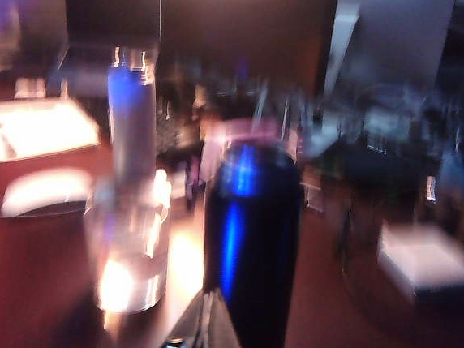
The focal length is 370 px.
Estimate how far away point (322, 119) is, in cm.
92.7
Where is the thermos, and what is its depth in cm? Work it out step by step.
Location: (251, 243)
Opposite edges: (205, 239), (297, 246)
Apparent size = √((297 - 205)² + (246 - 239)²) = 92 px
Actual size ≈ 5.7 cm
Distance = focal length × actual size / apparent size = 370 × 5.7 / 92 = 22.9 cm
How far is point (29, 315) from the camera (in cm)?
33.9
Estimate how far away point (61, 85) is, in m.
1.102
